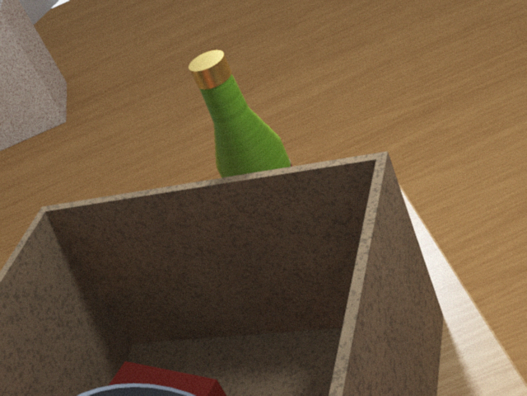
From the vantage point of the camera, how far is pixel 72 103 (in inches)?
143.78

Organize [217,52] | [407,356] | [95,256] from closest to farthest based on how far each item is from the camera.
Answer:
1. [407,356]
2. [217,52]
3. [95,256]

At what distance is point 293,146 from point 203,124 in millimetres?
481

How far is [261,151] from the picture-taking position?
679 millimetres

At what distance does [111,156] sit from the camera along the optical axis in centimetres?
312.9

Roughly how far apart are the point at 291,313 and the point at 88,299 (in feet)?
0.588

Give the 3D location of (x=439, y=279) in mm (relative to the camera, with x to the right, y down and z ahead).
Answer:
(150, 69, 705)

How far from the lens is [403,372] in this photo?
0.536m

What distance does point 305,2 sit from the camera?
3.583 m

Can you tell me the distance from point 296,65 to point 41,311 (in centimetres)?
258.3

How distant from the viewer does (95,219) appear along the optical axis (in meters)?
0.679

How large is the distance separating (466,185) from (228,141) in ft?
5.508

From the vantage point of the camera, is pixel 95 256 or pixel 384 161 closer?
pixel 384 161

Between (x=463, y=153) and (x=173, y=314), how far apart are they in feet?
5.805

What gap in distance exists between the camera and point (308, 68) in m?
3.108

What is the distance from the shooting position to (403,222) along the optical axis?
592 millimetres

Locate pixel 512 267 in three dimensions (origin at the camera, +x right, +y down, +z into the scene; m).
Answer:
(0.590, 0.165, 1.956)

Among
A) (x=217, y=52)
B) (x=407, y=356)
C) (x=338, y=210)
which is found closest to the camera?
(x=407, y=356)

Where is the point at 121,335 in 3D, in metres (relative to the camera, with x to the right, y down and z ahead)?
(-0.131, 0.127, 0.763)

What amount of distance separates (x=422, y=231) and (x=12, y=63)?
9.459 ft

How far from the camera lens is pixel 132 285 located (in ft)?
2.373

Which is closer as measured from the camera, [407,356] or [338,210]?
[407,356]
